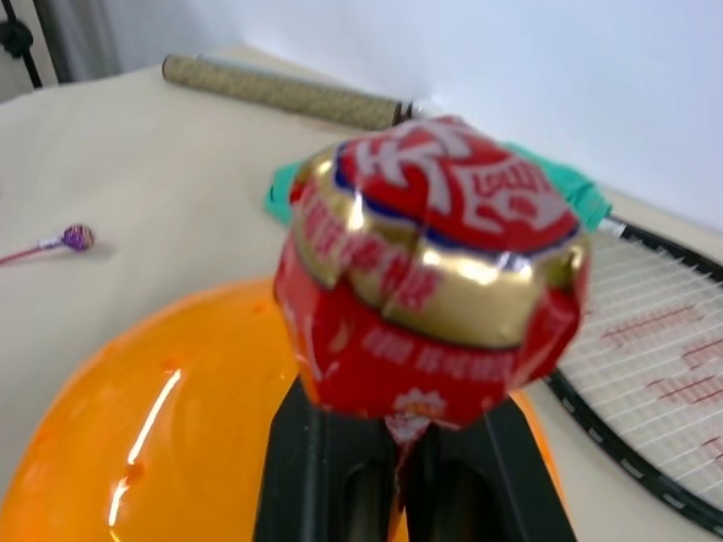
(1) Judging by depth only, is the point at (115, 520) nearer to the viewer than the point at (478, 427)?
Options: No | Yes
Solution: No
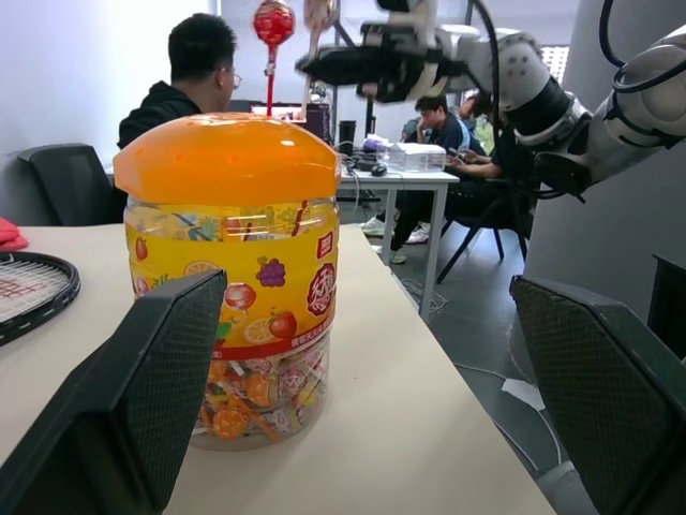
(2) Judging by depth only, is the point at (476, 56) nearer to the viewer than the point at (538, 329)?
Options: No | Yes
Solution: No
